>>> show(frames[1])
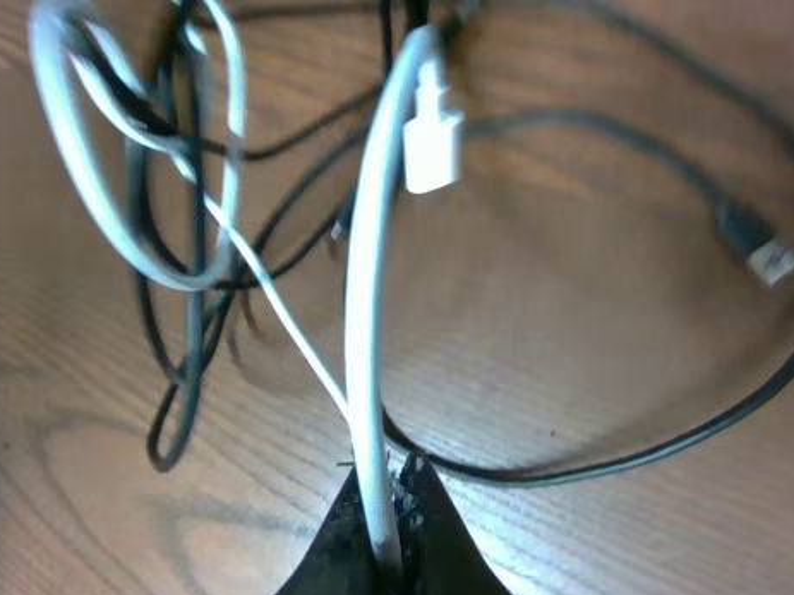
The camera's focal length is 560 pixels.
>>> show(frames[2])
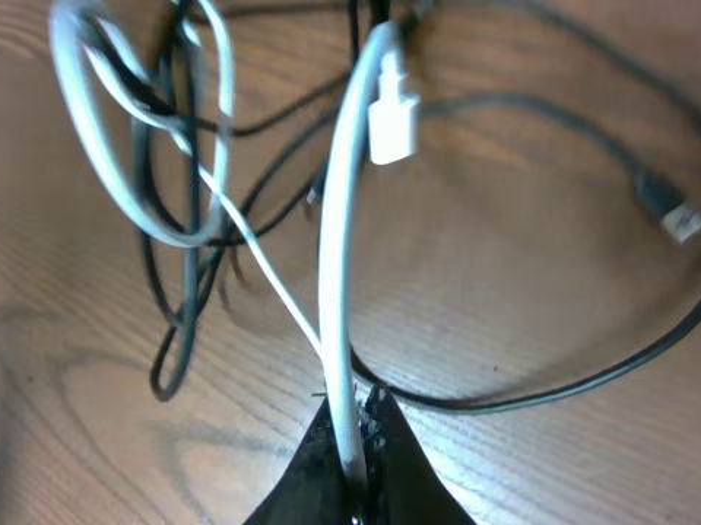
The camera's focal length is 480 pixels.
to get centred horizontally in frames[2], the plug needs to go left.
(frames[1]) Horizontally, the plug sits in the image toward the right.
